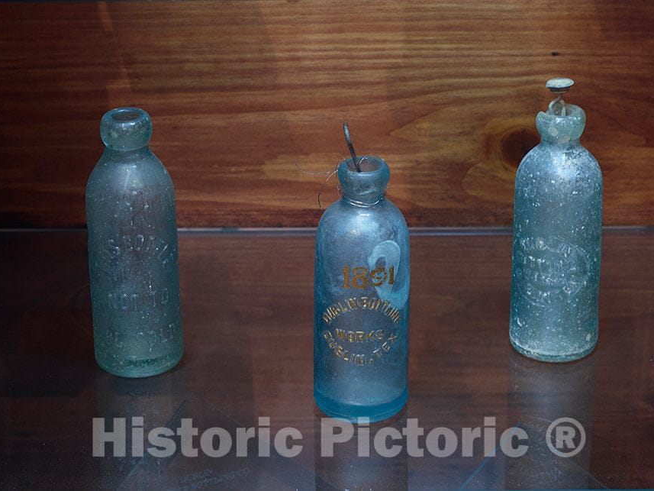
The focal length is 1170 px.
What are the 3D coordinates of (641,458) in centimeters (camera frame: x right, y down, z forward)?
(27, 19, 102)

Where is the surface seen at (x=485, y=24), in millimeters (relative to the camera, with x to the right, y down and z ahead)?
(185, -257, 1363)

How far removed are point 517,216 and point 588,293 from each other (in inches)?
4.2

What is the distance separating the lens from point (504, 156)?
142cm

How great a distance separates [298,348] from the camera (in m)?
1.22

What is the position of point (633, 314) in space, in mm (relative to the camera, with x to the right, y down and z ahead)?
(333, 75, 1272)

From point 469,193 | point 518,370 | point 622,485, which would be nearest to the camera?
point 622,485

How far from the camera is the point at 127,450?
1.05 m

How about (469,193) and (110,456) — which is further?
(469,193)

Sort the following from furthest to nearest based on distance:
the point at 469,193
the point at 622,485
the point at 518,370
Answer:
the point at 469,193 → the point at 518,370 → the point at 622,485

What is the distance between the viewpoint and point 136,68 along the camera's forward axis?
4.54ft

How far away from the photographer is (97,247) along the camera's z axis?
3.79 ft

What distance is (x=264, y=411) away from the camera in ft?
3.63

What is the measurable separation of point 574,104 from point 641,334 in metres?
0.26

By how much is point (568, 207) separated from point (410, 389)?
0.24 m

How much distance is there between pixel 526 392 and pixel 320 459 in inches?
9.1

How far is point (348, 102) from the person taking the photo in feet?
4.58

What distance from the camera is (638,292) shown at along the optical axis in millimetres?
1310

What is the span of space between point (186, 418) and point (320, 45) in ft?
1.62

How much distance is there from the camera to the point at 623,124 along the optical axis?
55.6 inches

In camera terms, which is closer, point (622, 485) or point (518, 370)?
point (622, 485)

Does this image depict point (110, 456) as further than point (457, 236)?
No

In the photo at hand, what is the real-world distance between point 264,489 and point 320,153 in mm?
530
